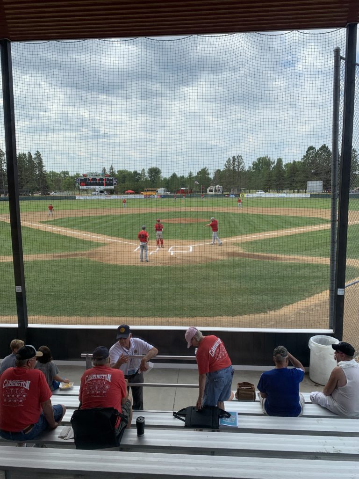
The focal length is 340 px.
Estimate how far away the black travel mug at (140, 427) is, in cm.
258.4
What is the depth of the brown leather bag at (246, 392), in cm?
398.0
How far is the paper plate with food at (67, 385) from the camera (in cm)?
455.5
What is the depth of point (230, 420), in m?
2.965
